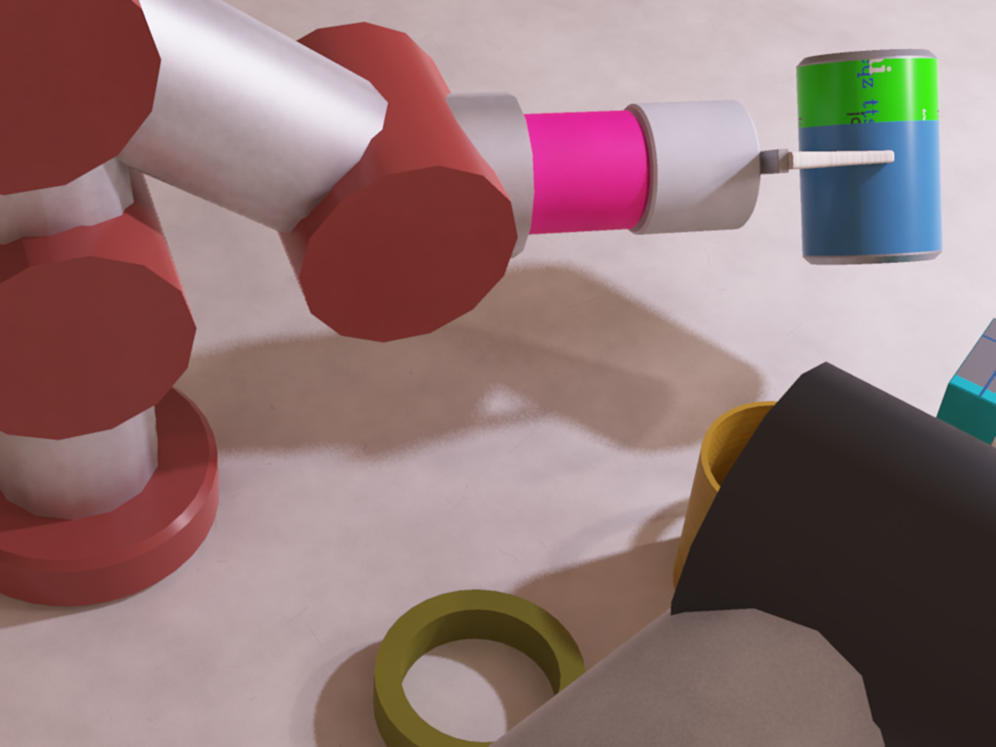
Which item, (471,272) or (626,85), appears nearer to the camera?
(471,272)

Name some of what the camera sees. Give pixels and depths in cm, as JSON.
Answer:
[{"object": "can", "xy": [871, 120], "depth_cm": 92.6}]

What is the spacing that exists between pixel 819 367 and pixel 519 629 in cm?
47.8

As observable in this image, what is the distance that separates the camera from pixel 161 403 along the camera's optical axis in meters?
0.946

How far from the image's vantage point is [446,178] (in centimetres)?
82.7

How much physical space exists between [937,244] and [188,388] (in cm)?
41.4

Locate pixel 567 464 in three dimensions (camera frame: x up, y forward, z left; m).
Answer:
(-0.050, 0.985, -0.038)

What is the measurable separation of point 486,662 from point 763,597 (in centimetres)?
50.0

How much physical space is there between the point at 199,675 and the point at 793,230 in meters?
0.488

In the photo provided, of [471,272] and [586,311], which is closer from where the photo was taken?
[471,272]

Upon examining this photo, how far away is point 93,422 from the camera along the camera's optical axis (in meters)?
0.820

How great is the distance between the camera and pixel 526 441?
994 millimetres

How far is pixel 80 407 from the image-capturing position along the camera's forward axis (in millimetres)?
811

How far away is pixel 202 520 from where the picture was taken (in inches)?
35.91

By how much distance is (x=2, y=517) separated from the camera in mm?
885

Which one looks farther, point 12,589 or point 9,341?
point 12,589

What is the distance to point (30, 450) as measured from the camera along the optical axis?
853 mm

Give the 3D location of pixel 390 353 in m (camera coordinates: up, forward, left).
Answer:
(0.012, 1.035, 0.062)
